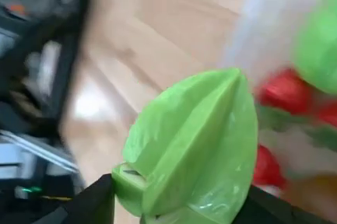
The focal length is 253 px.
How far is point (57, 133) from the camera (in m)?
0.53
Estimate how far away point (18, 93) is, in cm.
20.8
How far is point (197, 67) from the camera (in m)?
0.23
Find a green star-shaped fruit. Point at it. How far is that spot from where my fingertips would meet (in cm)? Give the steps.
Where the fingertips would meet: at (167, 184), depth ≈ 10.9 cm
Green star-shaped fruit: at (196, 164), depth ≈ 7.9 cm
Forward = object depth − fingertip depth = 7.9 − 10.9 = -3.0 cm
Right of the fingertips ≈ 0.6 cm
Down from the fingertips ≈ -1.1 cm
Total distance = √(forward² + right² + down²) = √((-3.0)² + 0.6² + (-1.1)²) = 3.3 cm
